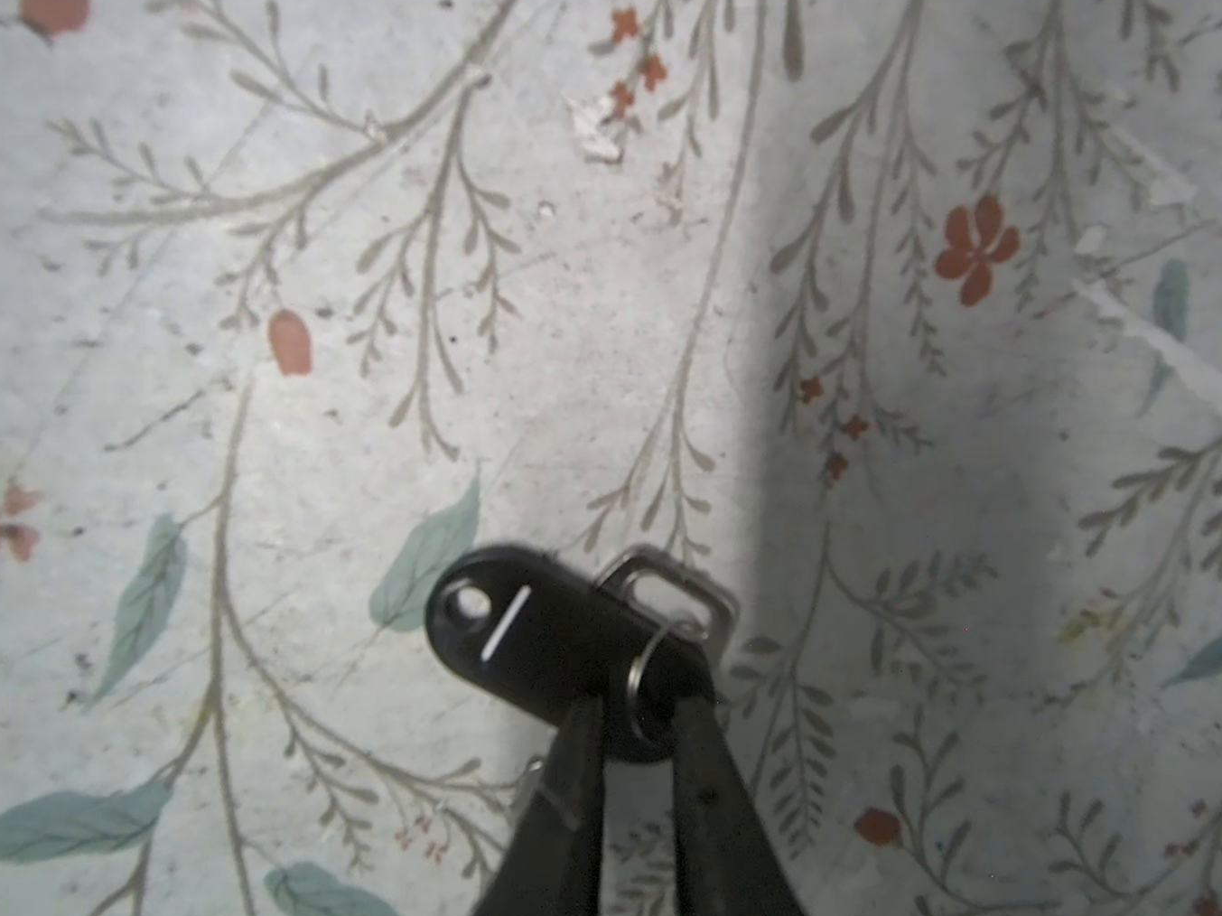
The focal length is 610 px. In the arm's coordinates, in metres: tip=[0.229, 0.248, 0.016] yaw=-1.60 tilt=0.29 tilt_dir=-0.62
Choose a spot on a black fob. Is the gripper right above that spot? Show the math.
Black fob: at (521, 618)
Spot straight below the gripper: (634, 729)
Gap right in the image ≈ -0.017 m
Gap up in the image ≈ 0.018 m
Image right, in the arm's axes = (cos(yaw), sin(yaw)) = (cos(-1.60), sin(-1.60)) = (-0.029, -1.000)
Image up, in the arm's axes = (-sin(yaw), cos(yaw)) = (1.000, -0.029)
Move = gap right * image right + gap up * image up = -0.017 * (-0.029, -1.000) + 0.018 * (1.000, -0.029) = (0.018, 0.016) m
Target = tip + move = (0.229, 0.248) + (0.018, 0.016) = (0.247, 0.264) m
Distance to move = sqrt(0.018^2 + 0.016^2) = 0.024 m
Lined up (within 0.02 m)? 0.024 >= 0.02, so no
